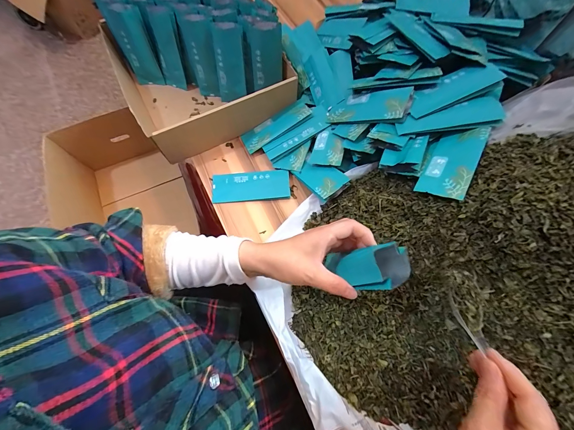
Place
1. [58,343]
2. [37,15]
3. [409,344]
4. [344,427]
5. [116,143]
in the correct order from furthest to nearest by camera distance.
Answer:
[37,15] → [116,143] → [409,344] → [344,427] → [58,343]

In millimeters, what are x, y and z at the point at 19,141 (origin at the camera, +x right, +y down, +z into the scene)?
(-1342, -372, 1294)

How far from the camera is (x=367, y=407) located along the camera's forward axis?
315 mm

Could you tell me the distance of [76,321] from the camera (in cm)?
17.7

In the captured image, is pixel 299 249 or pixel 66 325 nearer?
pixel 66 325

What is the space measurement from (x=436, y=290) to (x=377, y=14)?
47.2 cm

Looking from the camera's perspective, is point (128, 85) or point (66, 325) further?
point (128, 85)

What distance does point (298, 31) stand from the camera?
558mm

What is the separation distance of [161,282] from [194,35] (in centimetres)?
41.2

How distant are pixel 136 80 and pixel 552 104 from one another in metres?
0.708

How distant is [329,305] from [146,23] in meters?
0.547

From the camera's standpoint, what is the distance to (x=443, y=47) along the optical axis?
404mm

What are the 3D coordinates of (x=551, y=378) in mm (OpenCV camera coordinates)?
(267, 165, 260)

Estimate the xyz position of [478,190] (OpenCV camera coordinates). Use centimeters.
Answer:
(23.5, -3.0, 31.5)

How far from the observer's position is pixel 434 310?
1.042 ft

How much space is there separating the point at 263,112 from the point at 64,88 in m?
1.582

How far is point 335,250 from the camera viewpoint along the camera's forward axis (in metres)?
0.330

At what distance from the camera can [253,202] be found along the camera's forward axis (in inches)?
17.62

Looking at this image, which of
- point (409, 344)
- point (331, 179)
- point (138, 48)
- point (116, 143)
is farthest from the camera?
point (116, 143)

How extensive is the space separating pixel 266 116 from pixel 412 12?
1.116ft

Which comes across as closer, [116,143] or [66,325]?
[66,325]

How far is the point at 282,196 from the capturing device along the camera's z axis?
443 mm

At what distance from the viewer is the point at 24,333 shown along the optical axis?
15.6cm
